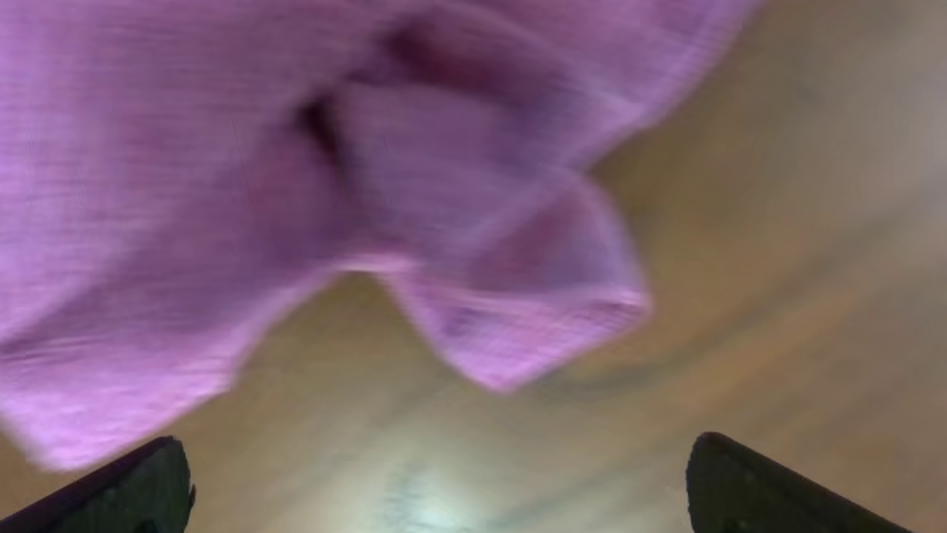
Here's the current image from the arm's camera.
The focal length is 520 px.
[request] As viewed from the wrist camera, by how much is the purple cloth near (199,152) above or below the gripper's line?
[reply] Up: 4.8cm
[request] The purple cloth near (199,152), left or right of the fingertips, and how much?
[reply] Left: 5.8cm
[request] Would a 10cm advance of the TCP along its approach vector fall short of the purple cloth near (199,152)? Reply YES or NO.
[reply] NO
